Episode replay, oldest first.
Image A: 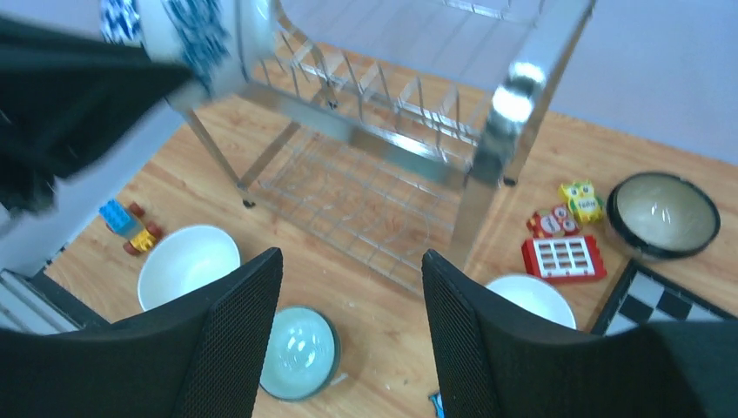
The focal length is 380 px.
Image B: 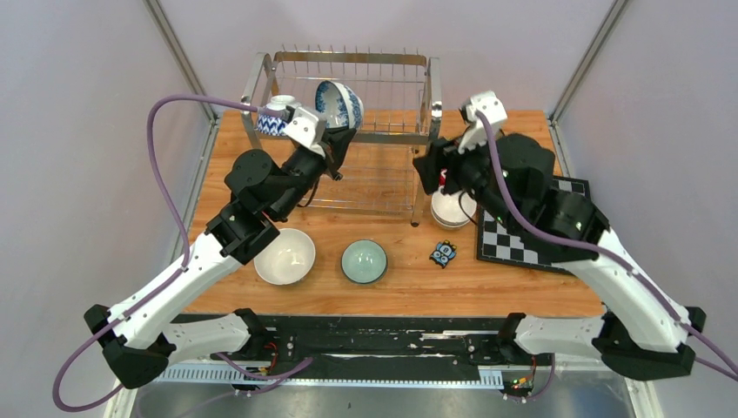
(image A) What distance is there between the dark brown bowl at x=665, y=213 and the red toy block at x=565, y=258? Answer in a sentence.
Measured point to point, the dark brown bowl at x=665, y=213 and the red toy block at x=565, y=258 are 15.2 centimeters apart.
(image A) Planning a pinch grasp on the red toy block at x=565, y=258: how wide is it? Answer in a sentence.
The real-world width of the red toy block at x=565, y=258 is close to 6.5 centimeters.
